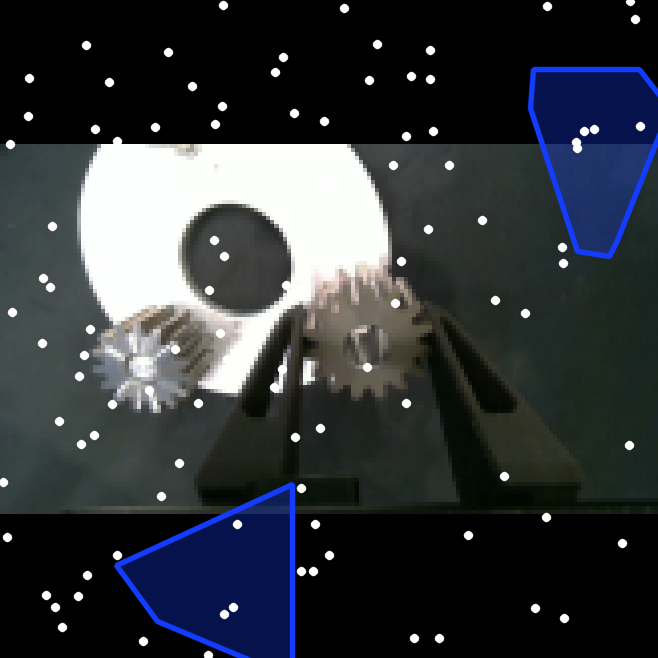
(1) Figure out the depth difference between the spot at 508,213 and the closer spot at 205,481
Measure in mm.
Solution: By about 83 mm.
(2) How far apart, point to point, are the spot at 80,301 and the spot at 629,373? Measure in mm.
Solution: Approximately 283 mm.
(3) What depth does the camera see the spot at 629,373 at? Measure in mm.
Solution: Maybe 173 mm.
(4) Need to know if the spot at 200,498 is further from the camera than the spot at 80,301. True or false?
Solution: false
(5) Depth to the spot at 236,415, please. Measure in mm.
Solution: It's 75 mm away.
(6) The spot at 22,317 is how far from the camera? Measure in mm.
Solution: Depth: 168 mm.
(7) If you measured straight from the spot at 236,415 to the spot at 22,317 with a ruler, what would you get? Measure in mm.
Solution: I'd say 166 mm.
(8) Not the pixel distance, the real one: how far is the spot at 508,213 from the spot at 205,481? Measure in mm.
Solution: Estimated: 155 mm.
